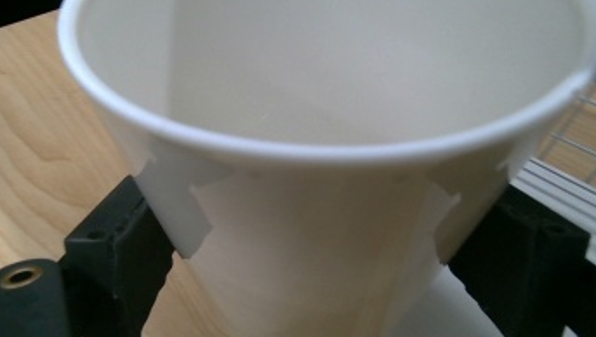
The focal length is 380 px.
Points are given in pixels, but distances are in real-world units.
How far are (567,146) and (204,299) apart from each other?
24.9 centimetres

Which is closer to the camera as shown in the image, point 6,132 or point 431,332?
point 431,332

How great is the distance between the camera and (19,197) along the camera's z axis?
214mm

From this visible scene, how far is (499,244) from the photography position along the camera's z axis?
77mm

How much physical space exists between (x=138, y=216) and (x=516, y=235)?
71 millimetres

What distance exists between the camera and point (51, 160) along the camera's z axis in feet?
0.769

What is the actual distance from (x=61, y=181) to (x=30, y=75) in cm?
13.5

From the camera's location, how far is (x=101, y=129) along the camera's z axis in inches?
10.04

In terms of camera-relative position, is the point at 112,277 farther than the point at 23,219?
No

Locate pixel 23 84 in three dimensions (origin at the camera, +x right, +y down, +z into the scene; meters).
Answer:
(-0.221, -0.068, 0.287)

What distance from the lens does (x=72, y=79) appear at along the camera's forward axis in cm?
29.3

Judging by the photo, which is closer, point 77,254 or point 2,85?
point 77,254

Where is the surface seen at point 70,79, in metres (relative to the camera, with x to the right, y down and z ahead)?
(-0.186, -0.073, 0.293)

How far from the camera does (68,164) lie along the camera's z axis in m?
0.233

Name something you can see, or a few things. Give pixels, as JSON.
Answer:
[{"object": "paper cup", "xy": [324, 211]}]

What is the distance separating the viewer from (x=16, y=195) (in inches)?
8.48

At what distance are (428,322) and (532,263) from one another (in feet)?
0.388

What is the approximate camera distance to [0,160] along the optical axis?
0.764 feet
